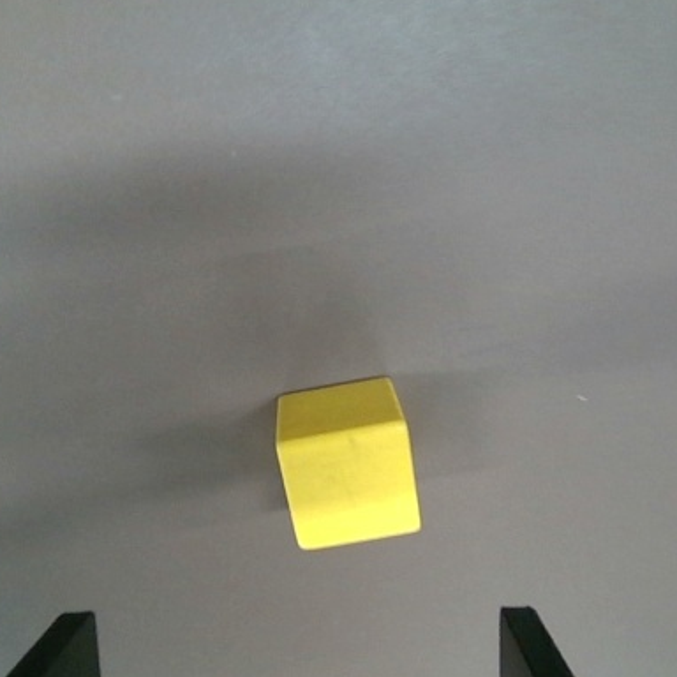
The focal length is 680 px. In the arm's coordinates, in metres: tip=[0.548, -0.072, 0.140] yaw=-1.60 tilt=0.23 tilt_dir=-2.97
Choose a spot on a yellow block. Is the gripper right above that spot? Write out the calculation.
Yellow block: at (342, 432)
Where the gripper would land: (300, 441)
Error right in the picture ≈ 0.016 m
Error up in the picture ≈ 0.003 m
Picture right, in the arm's axes = (cos(yaw), sin(yaw)) = (cos(-1.60), sin(-1.60)) = (-0.029, -1.000)
Picture up, in the arm's axes = (-sin(yaw), cos(yaw)) = (1.000, -0.029)
Move = error right · picture right + error up · picture up = 0.016 · (-0.029, -1.000) + 0.003 · (1.000, -0.029) = (0.003, -0.016) m
Goal = tip + move = (0.548, -0.072) + (0.003, -0.016) = (0.551, -0.088) m
Distance to move = √(0.003² + (-0.016)²) = 0.016 m
Lined up (within 0.02 m)? 0.016 < 0.02, so yes
